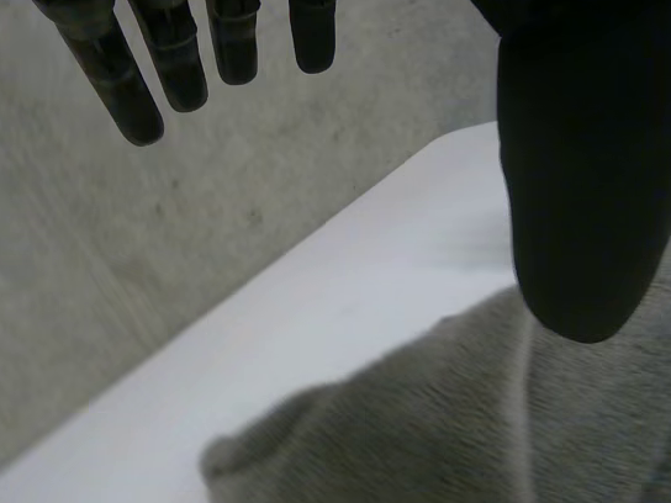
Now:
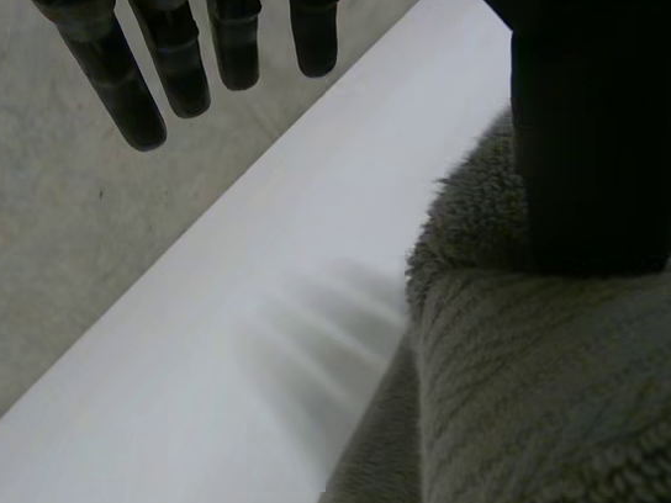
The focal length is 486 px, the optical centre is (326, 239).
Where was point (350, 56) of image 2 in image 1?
[244, 275]
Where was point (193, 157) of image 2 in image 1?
[52, 370]
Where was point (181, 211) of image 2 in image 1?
[24, 430]
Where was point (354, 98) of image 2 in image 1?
[233, 329]
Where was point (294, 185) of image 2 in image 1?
[144, 432]
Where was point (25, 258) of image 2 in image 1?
out of view
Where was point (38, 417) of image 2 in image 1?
out of view
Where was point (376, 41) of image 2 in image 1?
[272, 262]
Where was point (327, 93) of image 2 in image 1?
[215, 310]
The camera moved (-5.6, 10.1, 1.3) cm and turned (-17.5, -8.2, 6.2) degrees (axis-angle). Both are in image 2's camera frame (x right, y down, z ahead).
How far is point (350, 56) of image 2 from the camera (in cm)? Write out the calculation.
Same point in image 1: (244, 275)
Lens distortion: small
Corrected for the turn = (244, 275) rotated by (17.5, 8.2, -6.2) degrees = (310, 130)
Disparity in y = 130 − 56 = 74 px
Pixels from centre = 130 − 239 = -109 px
Depth = (focal length × move down − pixels from centre × move ahead) ÷ disparity = (486 × 10.1 − (-109) × 1.3) ÷ 74 = (4908.6 − (-141.7)) ÷ 74 = 5050.3 ÷ 74 = 68.2 cm
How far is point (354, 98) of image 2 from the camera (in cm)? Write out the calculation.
Same point in image 1: (233, 329)
Lens distortion: small
Corrected for the turn = (233, 329) rotated by (17.5, 8.2, -6.2) degrees = (307, 185)
Disparity in y = 185 − 98 = 87 px
Pixels from centre = 185 − 239 = -54 px
Depth = (focal length × move down − pixels from centre × move ahead) ÷ disparity = (486 × 10.1 − (-54) × 1.3) ÷ 87 = (4908.6 − (-70.2)) ÷ 87 = 4978.8 ÷ 87 = 57.2 cm
